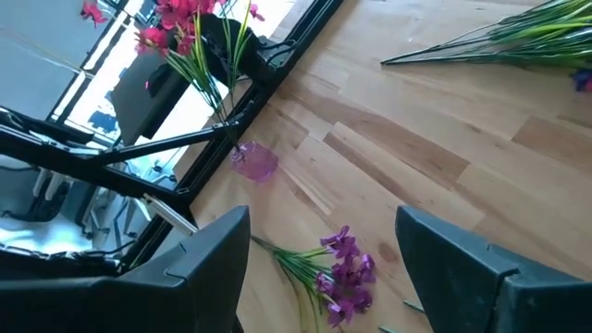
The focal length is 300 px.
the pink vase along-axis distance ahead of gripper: 41.7 cm
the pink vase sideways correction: 10.2 cm left
